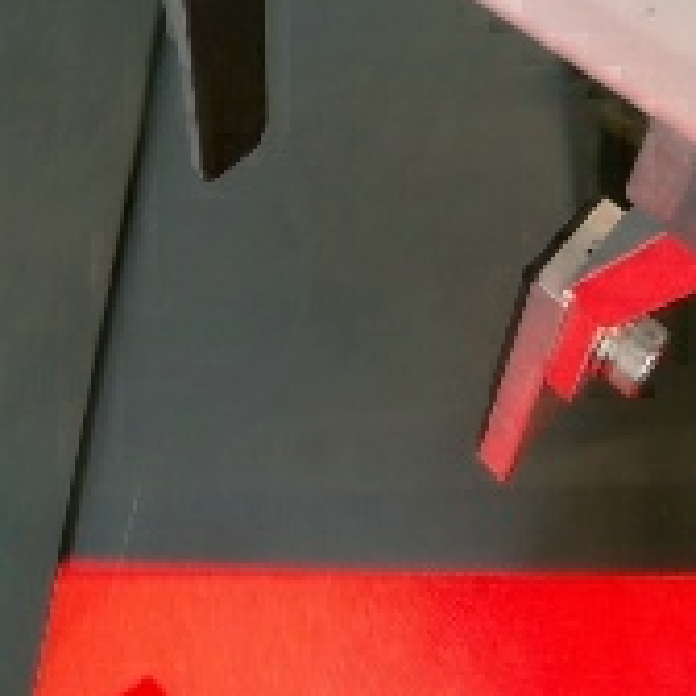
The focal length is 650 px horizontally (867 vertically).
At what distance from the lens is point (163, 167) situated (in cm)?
32.8

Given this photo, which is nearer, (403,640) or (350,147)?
(403,640)

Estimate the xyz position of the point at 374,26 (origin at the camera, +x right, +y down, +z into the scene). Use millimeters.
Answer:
(12, -115, 318)

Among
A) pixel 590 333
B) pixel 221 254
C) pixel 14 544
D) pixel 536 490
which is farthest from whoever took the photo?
pixel 221 254

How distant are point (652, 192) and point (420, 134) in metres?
0.199

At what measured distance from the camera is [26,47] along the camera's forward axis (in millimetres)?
308

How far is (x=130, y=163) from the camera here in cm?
32.4

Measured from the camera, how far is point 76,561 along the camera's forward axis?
0.263 m

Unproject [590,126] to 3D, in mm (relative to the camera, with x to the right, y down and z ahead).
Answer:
(93, -64, 260)

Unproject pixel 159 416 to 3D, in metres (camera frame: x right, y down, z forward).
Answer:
(-0.082, 0.022, 0.277)

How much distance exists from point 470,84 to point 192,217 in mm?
134

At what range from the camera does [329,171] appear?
0.970ft

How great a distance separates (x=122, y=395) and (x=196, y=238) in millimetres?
65

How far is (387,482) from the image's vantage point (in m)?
0.238

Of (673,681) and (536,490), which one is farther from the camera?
(536,490)

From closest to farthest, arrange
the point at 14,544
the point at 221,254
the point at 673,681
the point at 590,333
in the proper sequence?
the point at 590,333
the point at 673,681
the point at 14,544
the point at 221,254

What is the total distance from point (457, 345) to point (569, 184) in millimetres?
65

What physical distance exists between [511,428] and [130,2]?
30.7 cm

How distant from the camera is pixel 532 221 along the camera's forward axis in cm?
25.9

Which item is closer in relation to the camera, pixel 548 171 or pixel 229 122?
pixel 229 122

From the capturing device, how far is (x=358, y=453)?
245mm

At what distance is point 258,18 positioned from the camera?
0.159m

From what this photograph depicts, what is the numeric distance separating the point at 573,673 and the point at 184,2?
147 millimetres
